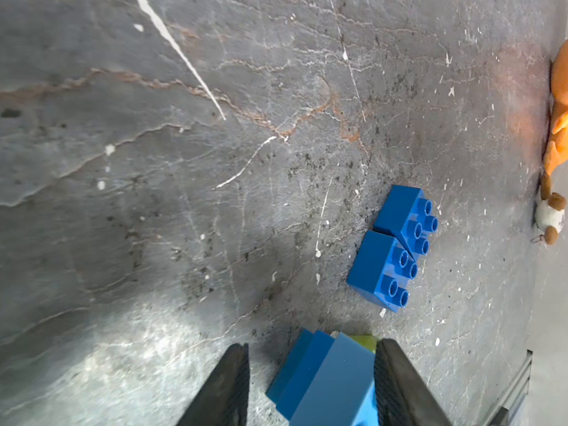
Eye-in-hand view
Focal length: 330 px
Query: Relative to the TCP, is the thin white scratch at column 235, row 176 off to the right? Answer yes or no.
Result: no
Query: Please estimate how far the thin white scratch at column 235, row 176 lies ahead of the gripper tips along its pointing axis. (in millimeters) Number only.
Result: 51
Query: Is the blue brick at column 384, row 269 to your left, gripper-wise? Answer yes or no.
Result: no
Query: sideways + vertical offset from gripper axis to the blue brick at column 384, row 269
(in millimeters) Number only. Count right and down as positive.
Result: (38, 32)
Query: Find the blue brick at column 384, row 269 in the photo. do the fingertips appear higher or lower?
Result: lower
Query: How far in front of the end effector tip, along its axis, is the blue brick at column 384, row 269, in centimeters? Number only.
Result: 7.3
